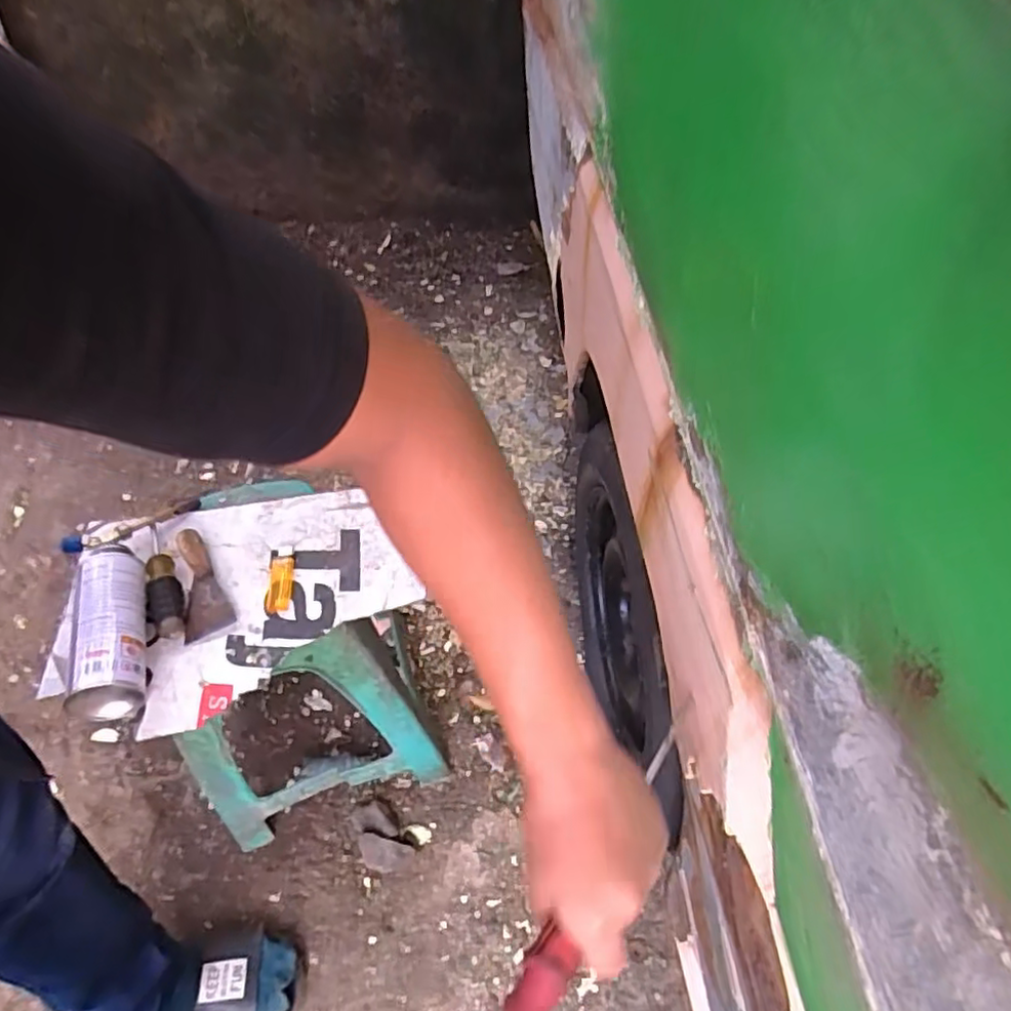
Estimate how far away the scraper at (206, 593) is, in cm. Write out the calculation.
Edge pixels: (191, 529), (201, 641)
Actual size ≈ 12.5 cm
Apparent size = sqrt((201 - 191)^2 + (641 - 529)^2) = 112 px
Focal length ≈ 640 px
Distance = focal length * actual size / apparent size = 640 * 12.5 / 112 = 71.4 cm
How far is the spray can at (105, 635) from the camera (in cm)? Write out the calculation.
Edge pixels: (106, 546), (105, 722)
Actual size ≈ 18.0 cm
Apparent size = sqrt((106 - 105)^2 + (722 - 546)^2) = 176 px
Distance = focal length * actual size / apparent size = 640 * 18.0 / 176 = 65.5 cm
